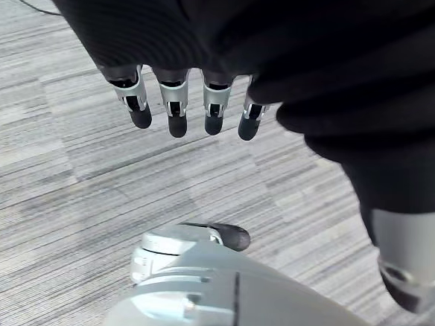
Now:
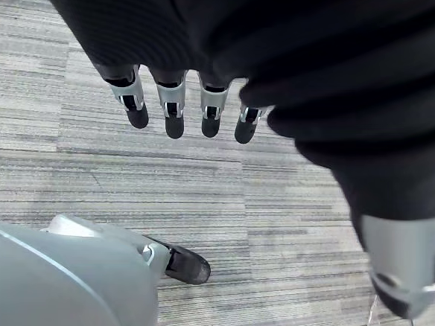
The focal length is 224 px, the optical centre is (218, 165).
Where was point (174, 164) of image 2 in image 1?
[181, 152]
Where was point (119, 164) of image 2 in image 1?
[134, 171]
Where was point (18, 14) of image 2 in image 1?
out of view
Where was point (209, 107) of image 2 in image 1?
[212, 105]
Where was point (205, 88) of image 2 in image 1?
on the gripper
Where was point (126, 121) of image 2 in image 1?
[124, 131]
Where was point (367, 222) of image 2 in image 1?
on the gripper
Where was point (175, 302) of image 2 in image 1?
hidden
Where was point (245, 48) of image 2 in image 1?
on the gripper
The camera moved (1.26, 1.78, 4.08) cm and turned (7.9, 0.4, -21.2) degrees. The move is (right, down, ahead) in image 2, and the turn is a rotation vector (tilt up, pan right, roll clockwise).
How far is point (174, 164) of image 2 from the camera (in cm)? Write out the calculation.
Match in image 1: (181, 152)
Lens distortion: small
Without the rotation = (181, 152) rotated by (-7.9, -0.4, 21.2) degrees = (181, 169)
Parallax in x = 181 - 174 = 7 px, too small to triangulate
Depth by eye ~ 58.2 cm
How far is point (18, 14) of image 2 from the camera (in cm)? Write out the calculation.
Match in image 1: out of view, so can't triangulate
Depth by eye ~ 60.5 cm
